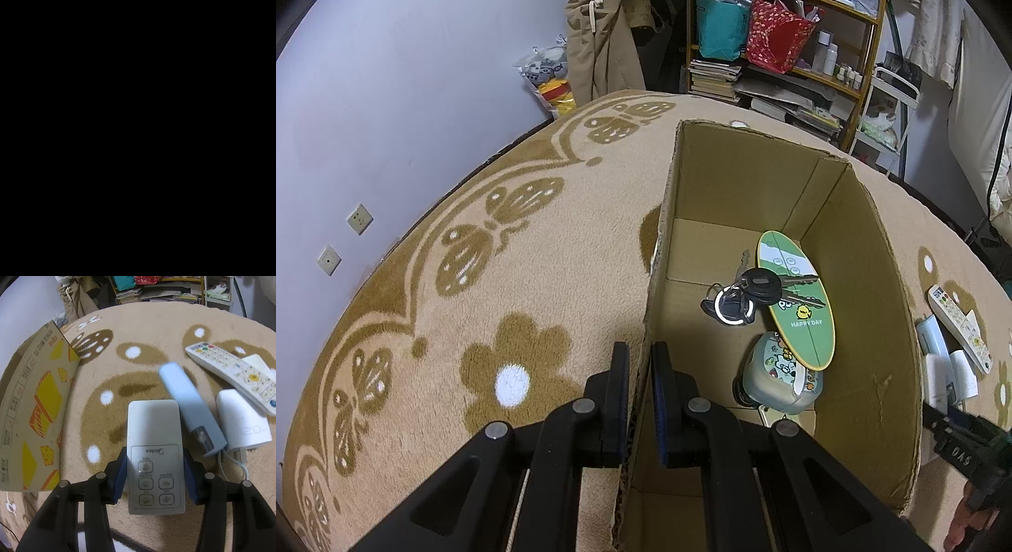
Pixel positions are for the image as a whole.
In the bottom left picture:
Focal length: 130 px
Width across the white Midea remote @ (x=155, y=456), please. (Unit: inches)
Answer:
1.8
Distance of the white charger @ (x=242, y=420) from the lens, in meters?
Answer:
0.102
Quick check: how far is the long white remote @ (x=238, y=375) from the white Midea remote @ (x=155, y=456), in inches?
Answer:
4.4
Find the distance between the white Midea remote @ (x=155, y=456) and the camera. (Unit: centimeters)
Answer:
10.4
